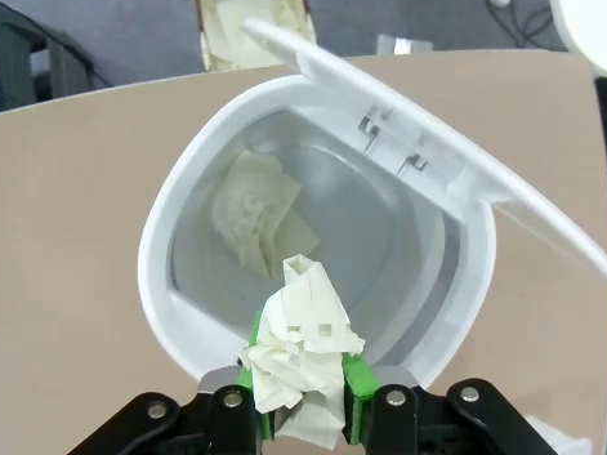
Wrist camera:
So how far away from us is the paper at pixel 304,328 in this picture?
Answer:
127 millimetres
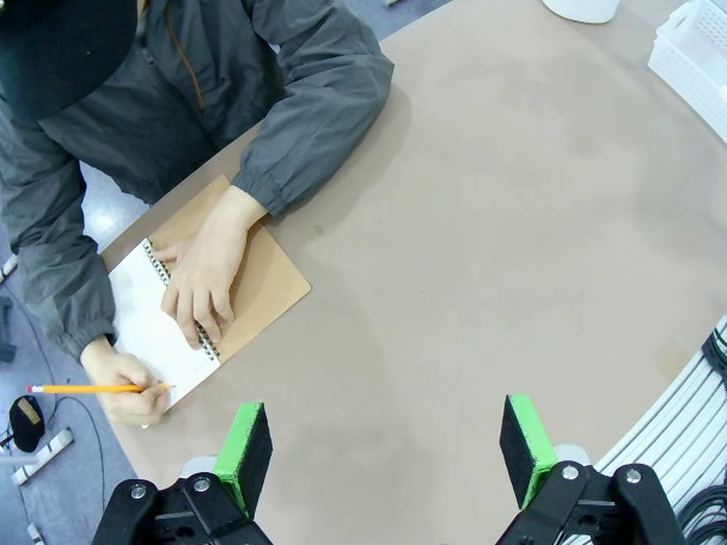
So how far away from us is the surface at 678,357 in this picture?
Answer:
403 millimetres
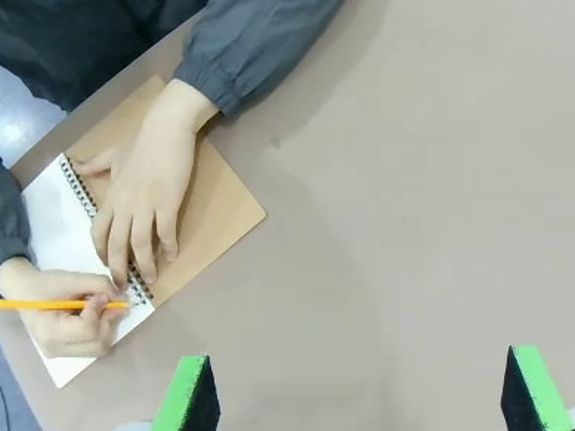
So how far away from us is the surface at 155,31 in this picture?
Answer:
646 millimetres
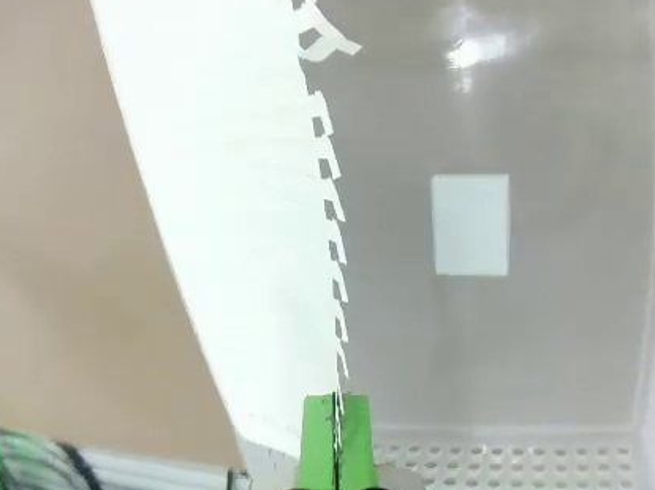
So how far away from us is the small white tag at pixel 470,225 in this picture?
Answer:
262 millimetres
